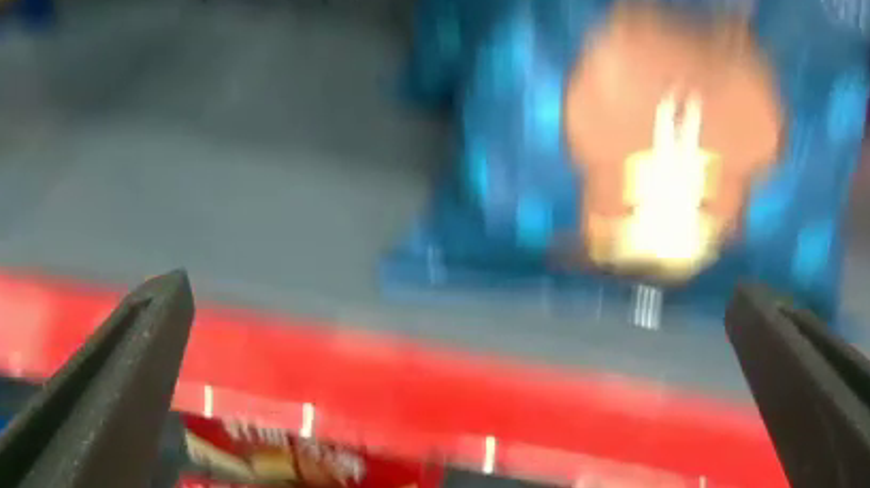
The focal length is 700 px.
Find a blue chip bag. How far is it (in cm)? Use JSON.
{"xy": [666, 84], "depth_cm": 26.7}
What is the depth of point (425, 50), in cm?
39.8
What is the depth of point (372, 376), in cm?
29.3
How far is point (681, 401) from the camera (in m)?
0.292
